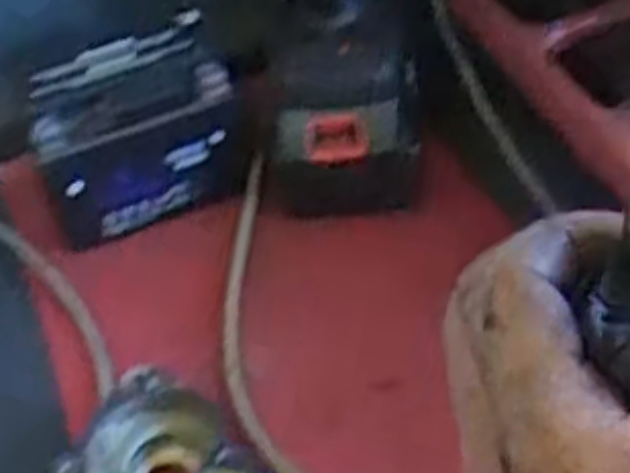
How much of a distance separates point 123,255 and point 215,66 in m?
0.115

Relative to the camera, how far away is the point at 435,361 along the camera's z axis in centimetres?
54.7

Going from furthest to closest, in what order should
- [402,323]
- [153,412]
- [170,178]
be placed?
1. [170,178]
2. [402,323]
3. [153,412]

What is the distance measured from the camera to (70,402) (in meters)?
0.558

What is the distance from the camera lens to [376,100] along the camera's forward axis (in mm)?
596

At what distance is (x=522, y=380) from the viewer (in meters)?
0.234

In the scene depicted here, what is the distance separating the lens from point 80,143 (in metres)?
0.590

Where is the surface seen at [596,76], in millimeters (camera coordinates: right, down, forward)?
(151, -86, 608)

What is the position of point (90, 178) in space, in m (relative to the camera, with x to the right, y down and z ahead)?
(-0.118, -0.031, 0.600)

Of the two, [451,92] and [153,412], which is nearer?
[153,412]

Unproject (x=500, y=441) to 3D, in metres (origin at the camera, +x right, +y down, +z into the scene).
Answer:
(0.038, 0.042, 0.235)

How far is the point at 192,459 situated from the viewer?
19.80 inches

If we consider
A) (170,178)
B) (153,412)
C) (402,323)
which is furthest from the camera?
(170,178)

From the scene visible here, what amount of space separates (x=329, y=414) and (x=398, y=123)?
0.516ft

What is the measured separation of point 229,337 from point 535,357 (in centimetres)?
32.3

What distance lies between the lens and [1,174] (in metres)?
0.692

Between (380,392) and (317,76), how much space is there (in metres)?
0.164

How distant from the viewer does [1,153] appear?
0.699 meters

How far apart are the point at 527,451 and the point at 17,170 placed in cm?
51.4

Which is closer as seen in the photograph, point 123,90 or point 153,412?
point 153,412

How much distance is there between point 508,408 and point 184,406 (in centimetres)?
28.9

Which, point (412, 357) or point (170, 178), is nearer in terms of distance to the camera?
point (412, 357)

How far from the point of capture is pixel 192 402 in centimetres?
50.4
